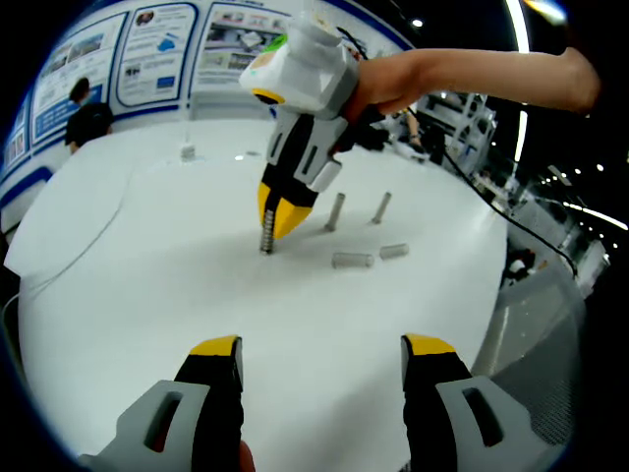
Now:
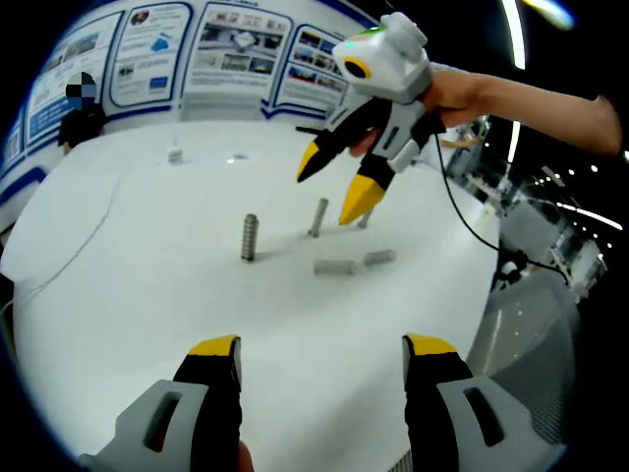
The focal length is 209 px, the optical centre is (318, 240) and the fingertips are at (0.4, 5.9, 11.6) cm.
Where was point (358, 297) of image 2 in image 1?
[371, 291]
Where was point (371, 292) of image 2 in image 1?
[386, 285]
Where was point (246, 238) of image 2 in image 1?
[266, 231]
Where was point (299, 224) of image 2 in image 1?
[315, 219]
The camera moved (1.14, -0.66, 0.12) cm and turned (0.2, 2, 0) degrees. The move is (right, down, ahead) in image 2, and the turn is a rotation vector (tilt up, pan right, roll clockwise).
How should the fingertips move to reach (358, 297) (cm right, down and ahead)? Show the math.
Match in image 1: (371, 291)
Lens distortion: small
Corrected for the turn = (371, 291) rotated by (-0.2, -2, 0) degrees = (363, 291)
Shift in y = 291 − 297 = -6 px, too small to triangulate
Depth ≈ 23.0 cm
Right of the camera ≈ 4.6 cm
Down from the camera ≈ 6.5 cm
Offset = (right, down, depth) − fingertips = (4.6, 6.5, 23.0) − (0.4, 5.9, 11.6) = (4.2, 0.6, 11.4) cm
Between the fingers? no
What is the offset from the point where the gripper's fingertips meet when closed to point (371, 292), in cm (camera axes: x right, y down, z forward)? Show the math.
Match in image 1: (386, 285)
Lens distortion: small
Corrected for the turn = (386, 285) rotated by (-0.2, -2, 0) degrees = (378, 285)
Shift in x = 378 − 371 = 7 px, too small to triangulate
Depth ≈ 24.2 cm
Right of the camera ≈ 6.4 cm
Down from the camera ≈ 6.2 cm
Offset = (right, down, depth) − fingertips = (6.4, 6.2, 24.2) − (0.4, 5.9, 11.6) = (6.0, 0.3, 12.6) cm
Between the fingers? no
